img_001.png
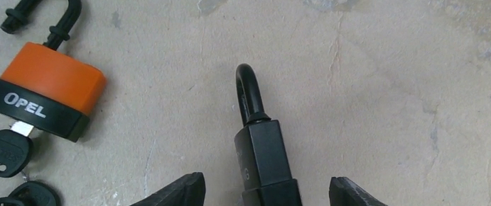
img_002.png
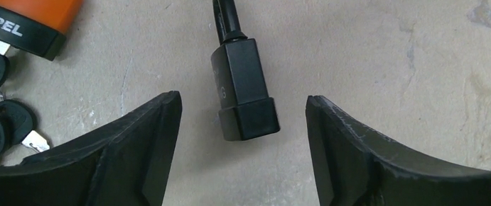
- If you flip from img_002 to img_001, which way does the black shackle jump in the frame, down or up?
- down
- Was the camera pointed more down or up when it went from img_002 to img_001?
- up
